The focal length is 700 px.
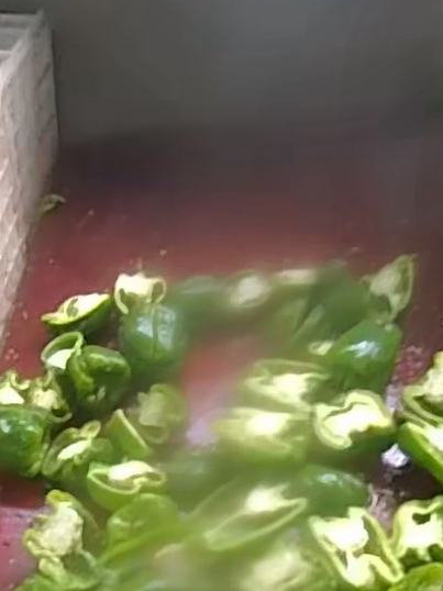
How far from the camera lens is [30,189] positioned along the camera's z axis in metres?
1.18

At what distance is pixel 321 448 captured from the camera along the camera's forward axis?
75.2cm

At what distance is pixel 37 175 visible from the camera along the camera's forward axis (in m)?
1.24

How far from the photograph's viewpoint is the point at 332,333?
0.85 meters

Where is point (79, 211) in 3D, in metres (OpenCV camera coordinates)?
(-0.236, -0.133, 1.181)

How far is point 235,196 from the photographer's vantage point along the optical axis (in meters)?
1.24

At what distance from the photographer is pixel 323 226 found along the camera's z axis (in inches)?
45.36

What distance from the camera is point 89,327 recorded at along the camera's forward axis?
3.025 feet

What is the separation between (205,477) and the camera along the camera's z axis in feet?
2.40

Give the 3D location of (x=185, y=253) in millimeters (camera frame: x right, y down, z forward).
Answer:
(-60, -58, 1108)

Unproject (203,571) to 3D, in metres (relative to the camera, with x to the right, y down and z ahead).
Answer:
(-0.014, 0.252, 0.613)

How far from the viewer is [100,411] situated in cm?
79.5
